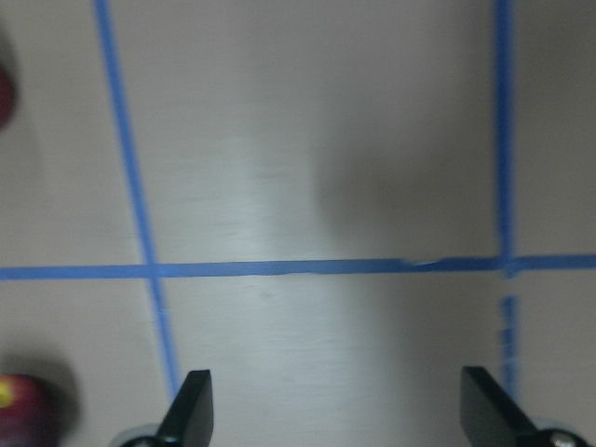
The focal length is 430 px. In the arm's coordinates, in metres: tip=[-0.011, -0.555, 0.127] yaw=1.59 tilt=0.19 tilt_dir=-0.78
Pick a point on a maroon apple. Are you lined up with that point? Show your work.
Maroon apple: at (30, 418)
Spot straight below the gripper: (346, 264)
Gap right in the image ≈ -0.235 m
Gap up in the image ≈ -0.125 m
Image right, in the arm's axes = (cos(yaw), sin(yaw)) = (cos(1.59), sin(1.59)) = (-0.019, 1.000)
Image up, in the arm's axes = (-sin(yaw), cos(yaw)) = (-1.000, -0.019)
Move = gap right × image right + gap up × image up = -0.235 × (-0.019, 1.000) + (-0.125) × (-1.000, -0.019) = (0.129, -0.233) m
New position = tip + move = (-0.011, -0.555) + (0.129, -0.233) = (0.118, -0.788) m
Distance to move = √(0.129² + (-0.233)²) = 0.266 m
Lined up (within 0.02 m)? 0.266 ≥ 0.02, so no
